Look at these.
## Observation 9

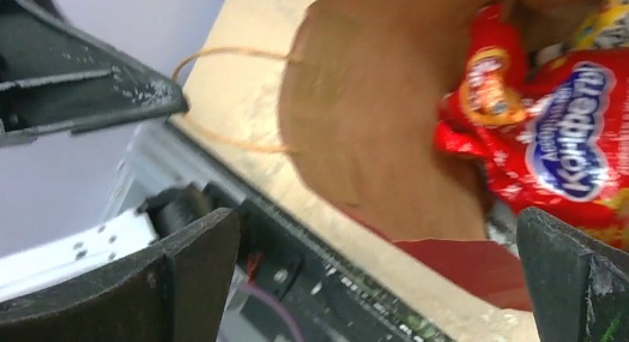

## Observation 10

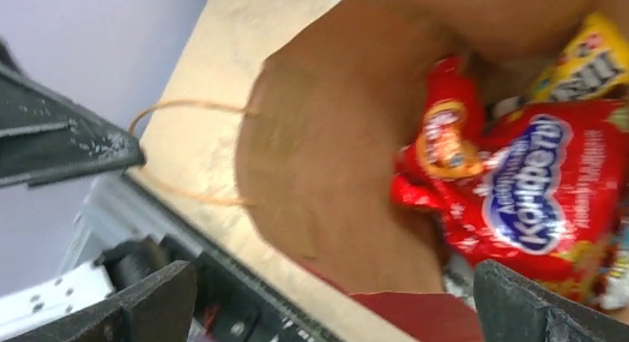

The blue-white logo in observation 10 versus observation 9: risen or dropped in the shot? dropped
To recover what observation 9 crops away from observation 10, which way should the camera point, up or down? up
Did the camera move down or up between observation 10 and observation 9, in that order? down
